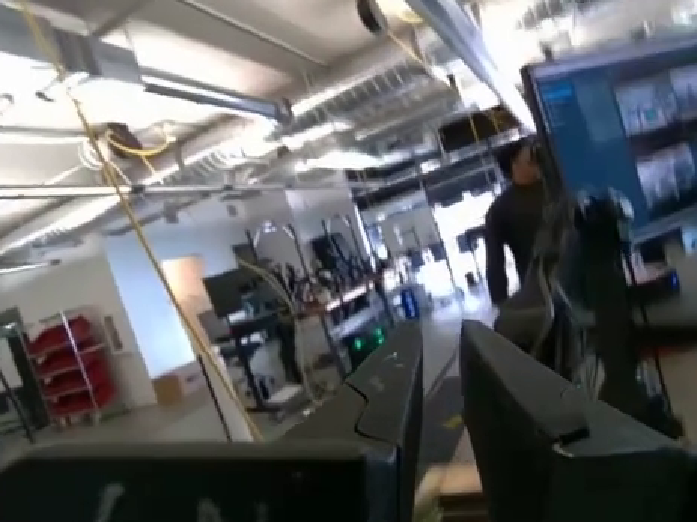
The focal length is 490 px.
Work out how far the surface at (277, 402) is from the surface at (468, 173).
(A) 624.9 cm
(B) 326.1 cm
B

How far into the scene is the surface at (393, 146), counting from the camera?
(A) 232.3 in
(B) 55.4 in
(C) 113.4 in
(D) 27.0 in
A

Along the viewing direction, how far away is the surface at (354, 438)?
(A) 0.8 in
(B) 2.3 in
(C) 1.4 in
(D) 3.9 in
B

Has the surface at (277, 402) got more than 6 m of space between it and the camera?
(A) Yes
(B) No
B

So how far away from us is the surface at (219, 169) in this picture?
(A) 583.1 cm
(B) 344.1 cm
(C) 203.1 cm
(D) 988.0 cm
A

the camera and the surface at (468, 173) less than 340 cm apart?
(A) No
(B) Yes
A

